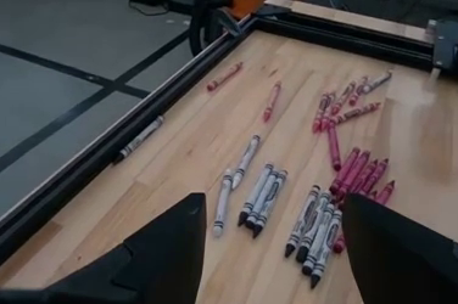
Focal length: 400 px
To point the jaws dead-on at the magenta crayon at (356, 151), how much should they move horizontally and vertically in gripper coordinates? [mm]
right by 113, down by 103

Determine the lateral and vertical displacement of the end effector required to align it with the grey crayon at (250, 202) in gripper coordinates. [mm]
left by 7, down by 125

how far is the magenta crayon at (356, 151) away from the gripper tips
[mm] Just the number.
355

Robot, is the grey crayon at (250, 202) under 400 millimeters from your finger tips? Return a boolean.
true

